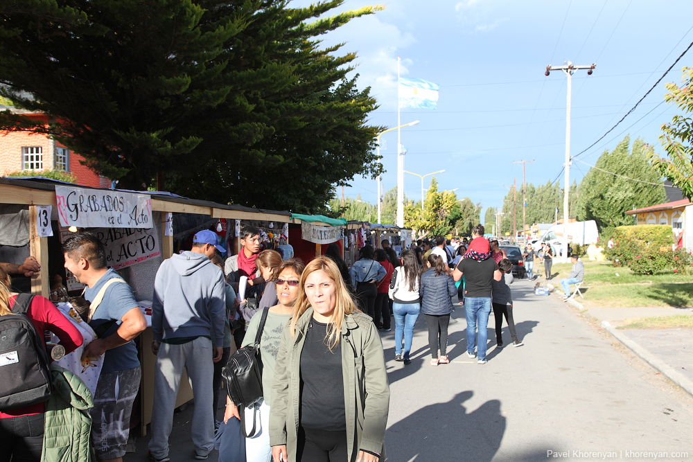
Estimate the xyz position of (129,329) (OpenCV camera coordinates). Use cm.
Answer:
(-146, 66, 310)

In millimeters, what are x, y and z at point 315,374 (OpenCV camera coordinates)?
(-175, 812, 2609)

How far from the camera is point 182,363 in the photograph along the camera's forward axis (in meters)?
4.04

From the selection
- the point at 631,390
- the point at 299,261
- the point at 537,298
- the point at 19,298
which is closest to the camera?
the point at 19,298

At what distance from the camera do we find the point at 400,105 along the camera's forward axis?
97.8 ft

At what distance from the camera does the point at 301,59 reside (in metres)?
13.0

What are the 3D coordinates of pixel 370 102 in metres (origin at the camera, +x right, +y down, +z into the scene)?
(0.81, -4.36, 15.58)

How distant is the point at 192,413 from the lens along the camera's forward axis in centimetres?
551

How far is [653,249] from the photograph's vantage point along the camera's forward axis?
20.4 metres

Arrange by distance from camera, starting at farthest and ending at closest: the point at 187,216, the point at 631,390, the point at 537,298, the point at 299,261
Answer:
the point at 537,298, the point at 187,216, the point at 631,390, the point at 299,261

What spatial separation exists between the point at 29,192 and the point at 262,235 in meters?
5.44

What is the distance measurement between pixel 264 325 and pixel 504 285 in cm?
649

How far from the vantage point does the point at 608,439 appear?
4543mm

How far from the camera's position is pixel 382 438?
2541 millimetres

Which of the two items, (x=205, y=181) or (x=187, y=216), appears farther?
(x=205, y=181)

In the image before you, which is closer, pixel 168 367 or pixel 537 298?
pixel 168 367

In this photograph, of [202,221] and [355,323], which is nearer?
[355,323]

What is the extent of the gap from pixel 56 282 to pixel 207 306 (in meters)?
2.29

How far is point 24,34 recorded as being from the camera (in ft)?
27.3

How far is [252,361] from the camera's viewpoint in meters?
2.91

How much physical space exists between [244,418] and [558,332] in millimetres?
8966

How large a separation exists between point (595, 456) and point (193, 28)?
9.06 meters

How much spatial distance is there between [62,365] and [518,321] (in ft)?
35.0
